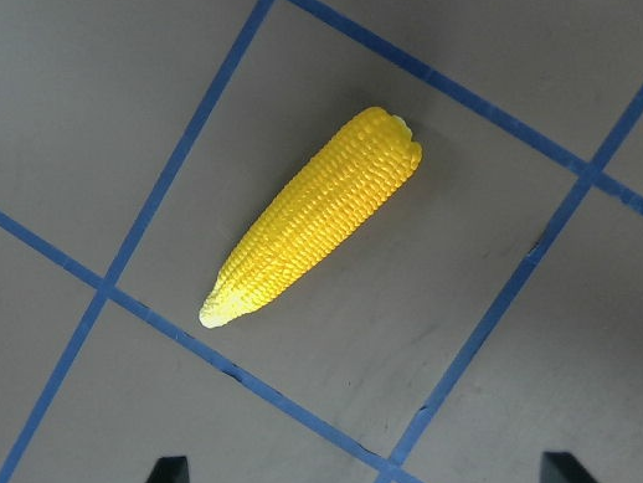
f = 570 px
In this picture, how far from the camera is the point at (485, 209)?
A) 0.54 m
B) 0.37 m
B)
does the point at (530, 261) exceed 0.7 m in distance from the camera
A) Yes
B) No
B)
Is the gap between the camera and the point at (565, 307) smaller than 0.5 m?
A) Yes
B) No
A)
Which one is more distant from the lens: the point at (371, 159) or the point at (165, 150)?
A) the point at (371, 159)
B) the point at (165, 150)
B)
